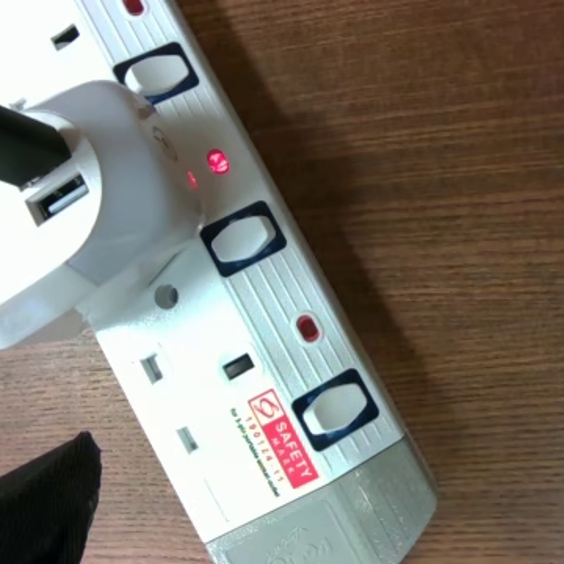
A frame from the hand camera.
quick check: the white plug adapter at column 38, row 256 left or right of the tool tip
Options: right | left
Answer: left
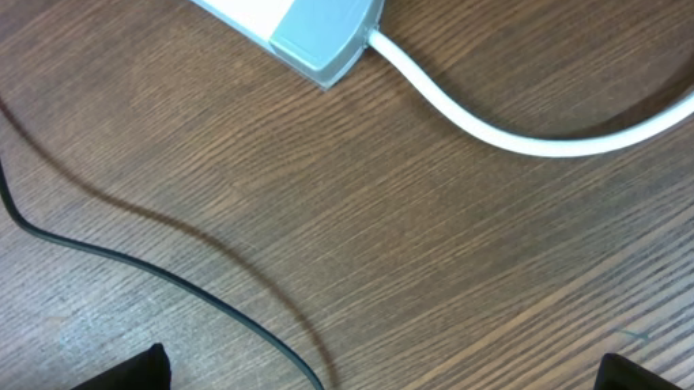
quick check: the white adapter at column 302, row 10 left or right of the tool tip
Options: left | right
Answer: left
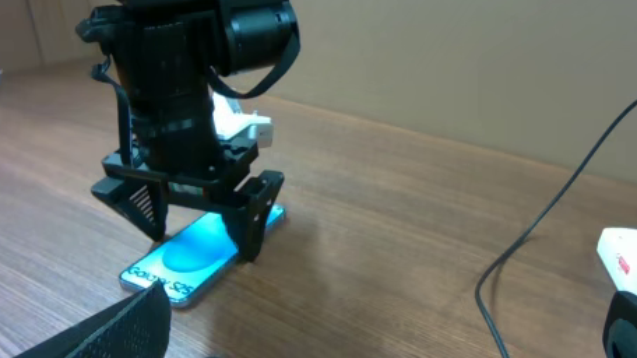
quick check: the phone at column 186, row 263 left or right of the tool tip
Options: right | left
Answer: left
